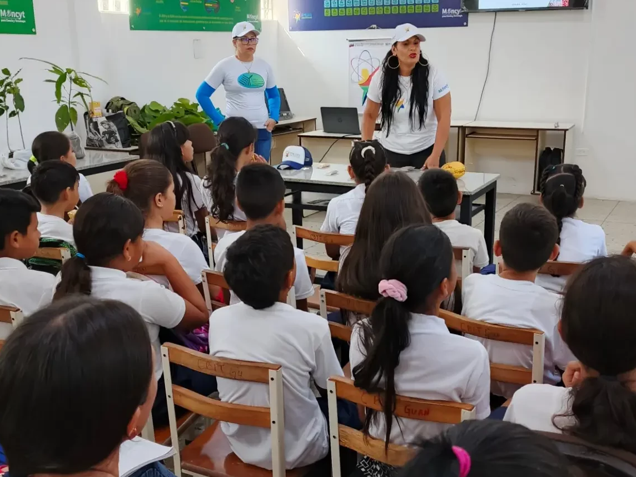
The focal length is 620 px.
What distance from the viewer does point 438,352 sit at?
1394 millimetres

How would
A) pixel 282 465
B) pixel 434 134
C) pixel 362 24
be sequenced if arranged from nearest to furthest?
pixel 282 465, pixel 434 134, pixel 362 24

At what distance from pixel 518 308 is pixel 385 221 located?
1.90 feet

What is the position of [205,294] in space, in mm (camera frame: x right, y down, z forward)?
(-408, 204, 2276)

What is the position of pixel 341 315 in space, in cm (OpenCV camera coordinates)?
(9, 29, 229)

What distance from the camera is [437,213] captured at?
2628mm

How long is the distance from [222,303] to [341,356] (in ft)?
1.66

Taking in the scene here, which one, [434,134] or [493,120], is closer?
[434,134]

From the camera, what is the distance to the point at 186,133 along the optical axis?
3.58 meters

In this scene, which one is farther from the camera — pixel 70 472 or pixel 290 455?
pixel 290 455

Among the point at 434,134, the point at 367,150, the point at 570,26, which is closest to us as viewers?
the point at 367,150

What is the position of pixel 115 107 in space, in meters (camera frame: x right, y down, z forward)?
(-1.80, -1.17, 5.59)

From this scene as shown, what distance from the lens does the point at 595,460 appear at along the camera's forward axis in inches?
35.1

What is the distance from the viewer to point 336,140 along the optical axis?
7311 mm

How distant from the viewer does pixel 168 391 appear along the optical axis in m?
1.59

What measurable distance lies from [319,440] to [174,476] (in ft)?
2.18

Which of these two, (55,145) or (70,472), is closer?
(70,472)

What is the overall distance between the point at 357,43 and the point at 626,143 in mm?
3186

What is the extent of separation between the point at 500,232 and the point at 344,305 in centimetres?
54

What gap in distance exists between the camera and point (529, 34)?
6261 mm

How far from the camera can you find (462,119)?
6.74m

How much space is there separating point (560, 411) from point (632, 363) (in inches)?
6.9

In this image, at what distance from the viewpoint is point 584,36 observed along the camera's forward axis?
19.7 ft
